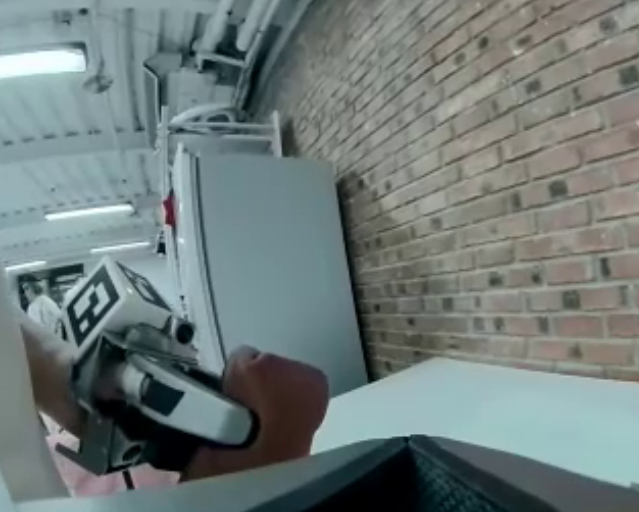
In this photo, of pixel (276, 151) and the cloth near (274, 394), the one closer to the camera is the cloth near (274, 394).
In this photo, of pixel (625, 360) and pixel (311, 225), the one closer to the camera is pixel (625, 360).
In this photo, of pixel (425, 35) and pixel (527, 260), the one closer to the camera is pixel (527, 260).
